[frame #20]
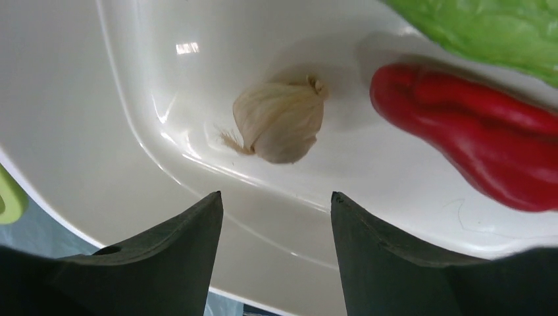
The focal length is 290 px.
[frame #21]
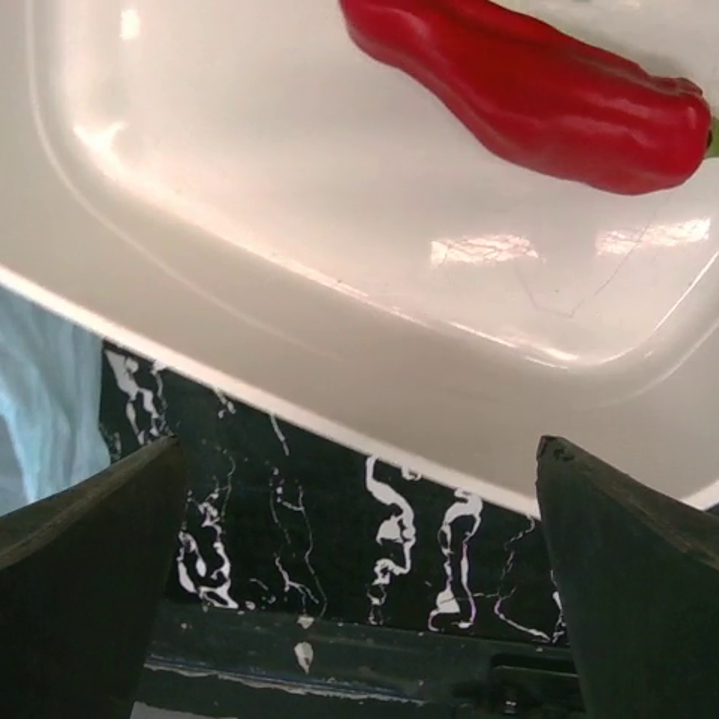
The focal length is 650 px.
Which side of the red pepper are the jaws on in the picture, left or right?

left

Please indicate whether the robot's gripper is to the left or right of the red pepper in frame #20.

left

